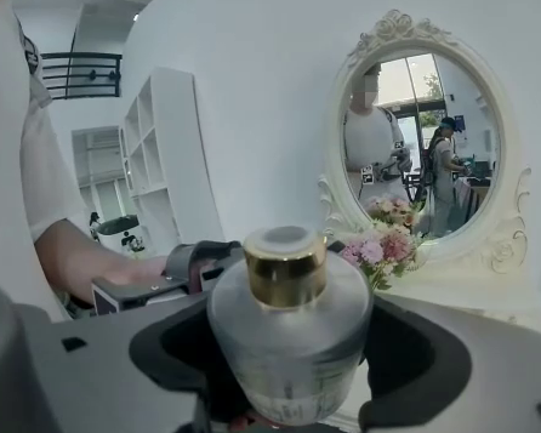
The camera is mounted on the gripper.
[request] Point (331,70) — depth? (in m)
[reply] 0.427 m.
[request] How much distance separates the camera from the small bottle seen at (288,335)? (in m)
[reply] 0.059 m.
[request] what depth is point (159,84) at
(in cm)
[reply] 75.2 cm.
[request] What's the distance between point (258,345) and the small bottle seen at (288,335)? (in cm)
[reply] 1.1 cm.
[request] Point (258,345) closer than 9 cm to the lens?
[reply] Yes.
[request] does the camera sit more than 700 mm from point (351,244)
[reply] No.
